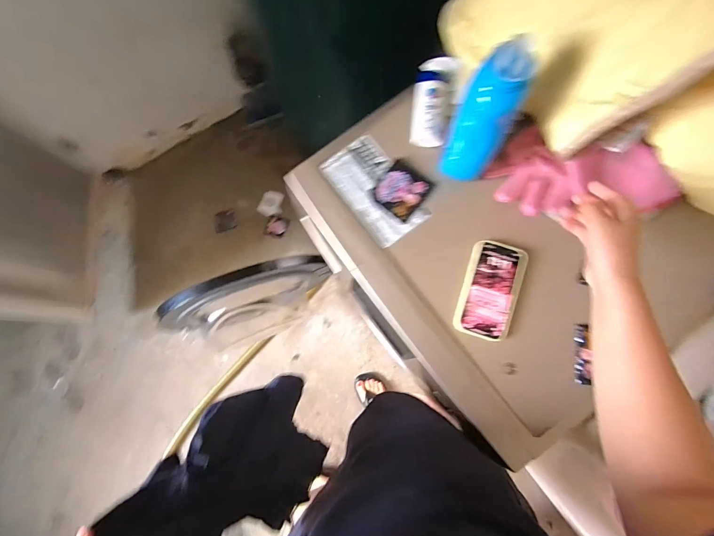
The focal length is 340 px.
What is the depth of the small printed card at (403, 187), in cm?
57.4
